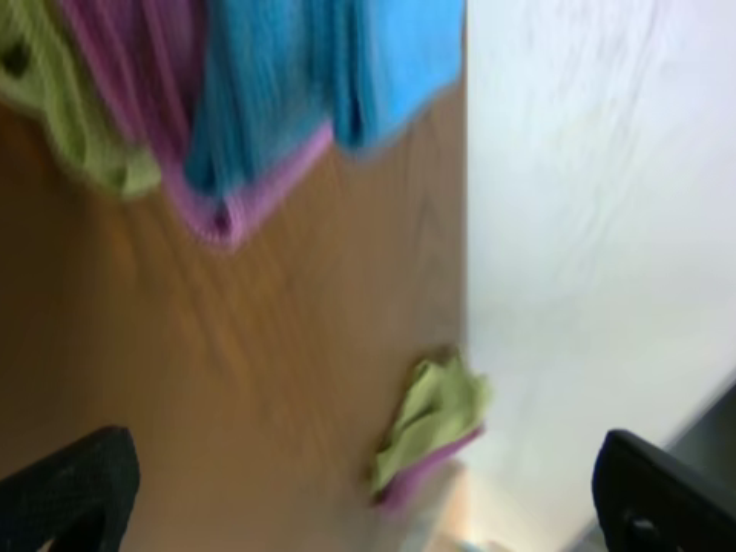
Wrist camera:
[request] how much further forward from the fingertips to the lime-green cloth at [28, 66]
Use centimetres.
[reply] 7 cm ahead.
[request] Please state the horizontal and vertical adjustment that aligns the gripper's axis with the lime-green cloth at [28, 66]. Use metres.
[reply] Move 0.09 m left and 0.06 m up.
